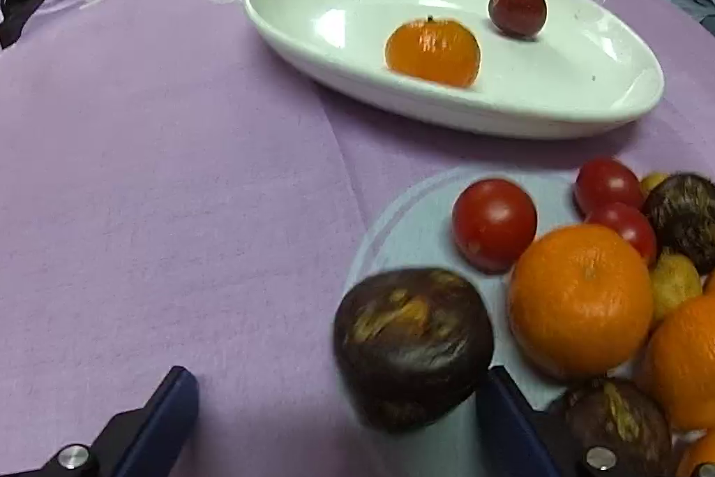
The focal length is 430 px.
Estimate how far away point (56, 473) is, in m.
0.06
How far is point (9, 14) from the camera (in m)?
0.30
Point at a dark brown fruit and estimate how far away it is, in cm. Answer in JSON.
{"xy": [413, 347], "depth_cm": 10.2}
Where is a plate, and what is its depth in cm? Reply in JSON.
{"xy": [336, 21], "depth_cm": 24.1}
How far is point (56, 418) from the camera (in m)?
0.11
